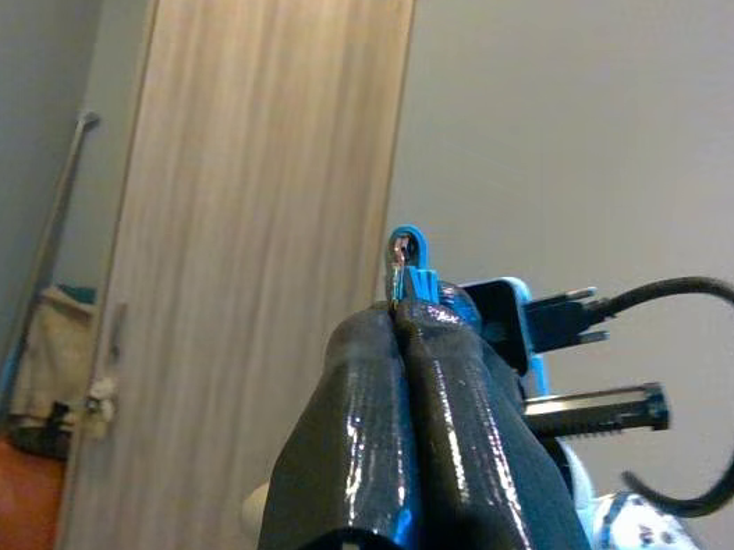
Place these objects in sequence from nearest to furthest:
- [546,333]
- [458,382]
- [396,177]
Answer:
[458,382] < [546,333] < [396,177]

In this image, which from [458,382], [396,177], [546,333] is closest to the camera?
[458,382]

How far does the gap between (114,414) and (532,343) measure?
92.3 cm

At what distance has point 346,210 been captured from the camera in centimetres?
101.5

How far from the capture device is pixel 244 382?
3.250 feet

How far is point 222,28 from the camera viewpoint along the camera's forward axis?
1.121 metres

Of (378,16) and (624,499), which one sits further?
(378,16)

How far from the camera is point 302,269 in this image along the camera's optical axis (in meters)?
1.012

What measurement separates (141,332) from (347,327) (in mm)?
1047

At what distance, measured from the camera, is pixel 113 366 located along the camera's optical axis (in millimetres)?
1040

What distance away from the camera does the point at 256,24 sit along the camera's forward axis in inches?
43.65

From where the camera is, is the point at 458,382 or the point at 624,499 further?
the point at 624,499

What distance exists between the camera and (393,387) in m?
0.069

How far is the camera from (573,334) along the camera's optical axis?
236mm

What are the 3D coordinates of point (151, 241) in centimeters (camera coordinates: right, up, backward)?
(-41.2, 6.3, -107.4)

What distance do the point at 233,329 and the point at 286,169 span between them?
0.308 meters

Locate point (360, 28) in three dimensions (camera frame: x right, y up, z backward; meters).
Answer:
(-0.014, 0.456, -1.068)

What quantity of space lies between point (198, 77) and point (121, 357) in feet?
1.838

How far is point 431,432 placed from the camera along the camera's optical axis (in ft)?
0.209

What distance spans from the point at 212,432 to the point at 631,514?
0.830 m

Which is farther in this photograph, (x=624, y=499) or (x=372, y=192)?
(x=372, y=192)

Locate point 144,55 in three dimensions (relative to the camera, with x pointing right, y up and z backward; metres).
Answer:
(-0.451, 0.444, -1.144)

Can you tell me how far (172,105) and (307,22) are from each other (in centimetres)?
30.7
